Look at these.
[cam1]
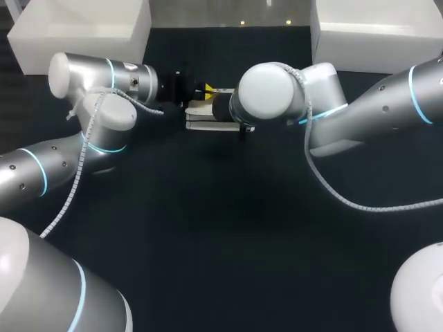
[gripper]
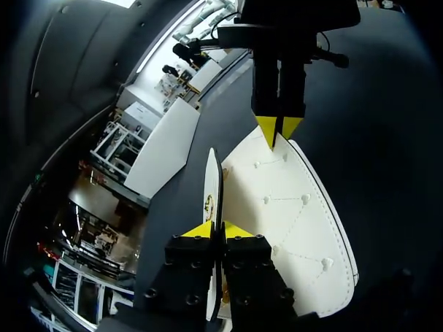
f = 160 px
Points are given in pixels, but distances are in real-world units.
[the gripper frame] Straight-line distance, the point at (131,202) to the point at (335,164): 3.88 m.
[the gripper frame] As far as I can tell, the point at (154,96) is 5.04 m from the camera.
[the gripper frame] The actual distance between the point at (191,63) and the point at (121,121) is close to 2.89 m.
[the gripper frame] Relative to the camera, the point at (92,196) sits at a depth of 3.12 m.
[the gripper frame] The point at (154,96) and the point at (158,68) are 1.11 m apart.
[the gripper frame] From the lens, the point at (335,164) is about 0.14 m away.
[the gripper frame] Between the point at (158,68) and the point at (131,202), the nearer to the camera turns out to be the point at (131,202).
